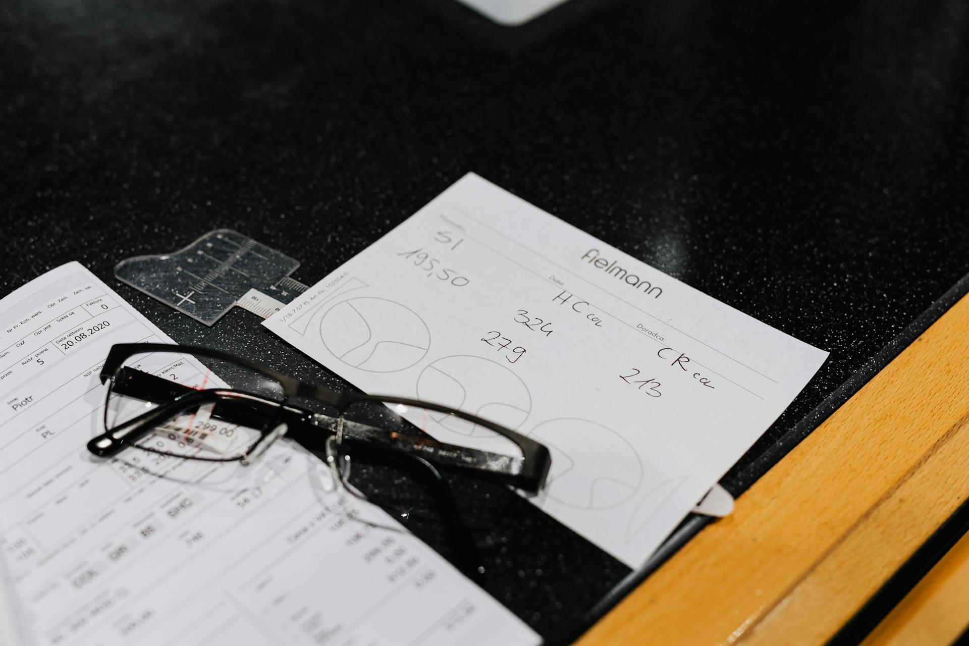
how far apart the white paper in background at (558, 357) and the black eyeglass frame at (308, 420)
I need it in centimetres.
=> around 8.1 cm
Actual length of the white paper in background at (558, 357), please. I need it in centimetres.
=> around 14.5 cm
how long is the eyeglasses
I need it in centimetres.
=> around 13.3 cm
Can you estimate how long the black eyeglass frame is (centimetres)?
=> around 13.3 cm
